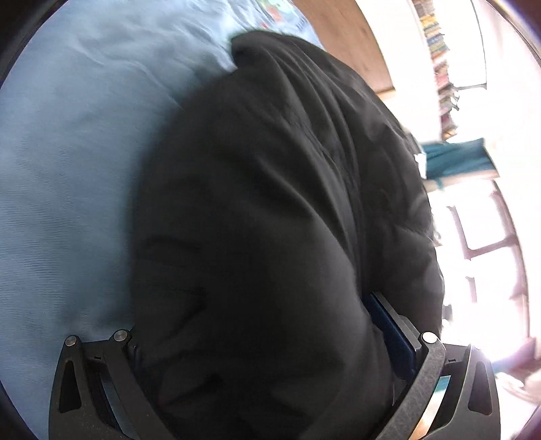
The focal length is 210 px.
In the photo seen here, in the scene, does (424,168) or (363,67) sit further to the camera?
(424,168)

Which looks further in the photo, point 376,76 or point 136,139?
point 376,76

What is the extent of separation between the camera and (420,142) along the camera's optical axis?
1647 mm

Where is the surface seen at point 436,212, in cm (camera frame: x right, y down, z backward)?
(183.3, -20.0, -182.2)

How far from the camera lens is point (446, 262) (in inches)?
60.56

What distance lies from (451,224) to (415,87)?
4.900 ft

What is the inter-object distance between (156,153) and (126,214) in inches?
1.27

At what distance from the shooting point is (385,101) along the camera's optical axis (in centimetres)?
128.2

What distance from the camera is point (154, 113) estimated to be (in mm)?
82

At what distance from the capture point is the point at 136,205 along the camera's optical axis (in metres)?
0.07

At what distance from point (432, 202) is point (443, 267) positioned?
2.457ft

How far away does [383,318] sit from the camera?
8.3cm

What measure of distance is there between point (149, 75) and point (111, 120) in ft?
0.14

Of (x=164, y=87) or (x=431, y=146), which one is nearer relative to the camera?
(x=164, y=87)

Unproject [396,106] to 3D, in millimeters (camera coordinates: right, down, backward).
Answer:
(1050, -1064, -1335)

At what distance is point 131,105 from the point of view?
0.07 metres

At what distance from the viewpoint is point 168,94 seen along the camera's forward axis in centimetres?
8.9
